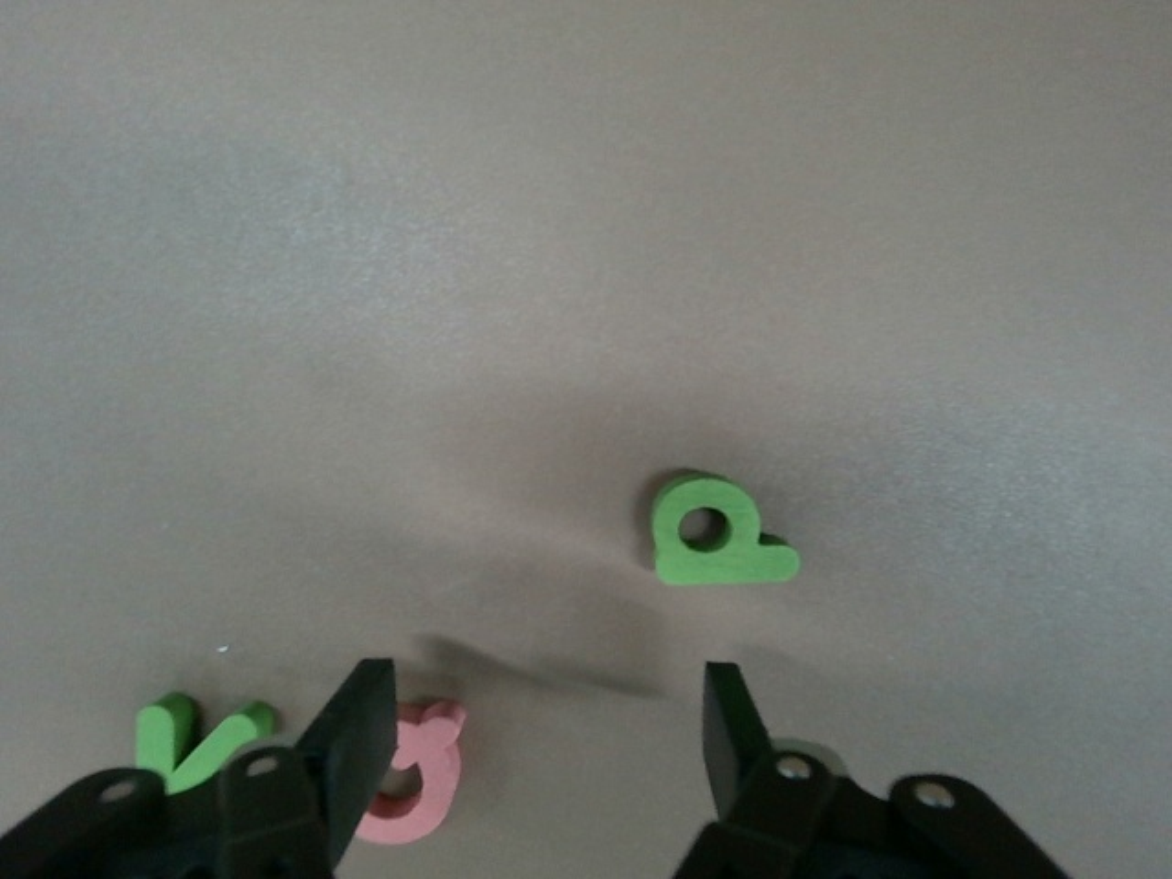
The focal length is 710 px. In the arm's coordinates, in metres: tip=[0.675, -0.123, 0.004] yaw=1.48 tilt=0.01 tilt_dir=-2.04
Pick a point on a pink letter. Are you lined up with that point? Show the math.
Pink letter: pixel (412, 804)
Where the gripper would land: (550, 697)
Gap right in the image ≈ -0.034 m
Gap up in the image ≈ -0.024 m
Image right, in the arm's axes = (cos(yaw), sin(yaw)) = (cos(1.48), sin(1.48)) = (0.091, 0.996)
Image up, in the arm's axes = (-sin(yaw), cos(yaw)) = (-0.996, 0.091)
Move = gap right × image right + gap up × image up = -0.034 × (0.091, 0.996) + (-0.024) × (-0.996, 0.091) = (0.021, -0.036) m
Target = tip + move = (0.675, -0.123) + (0.021, -0.036) = (0.696, -0.159) m
Distance to move = √(0.021² + (-0.036)²) = 0.042 m
Lined up (within 0.02 m)? 0.042 ≥ 0.02, so no
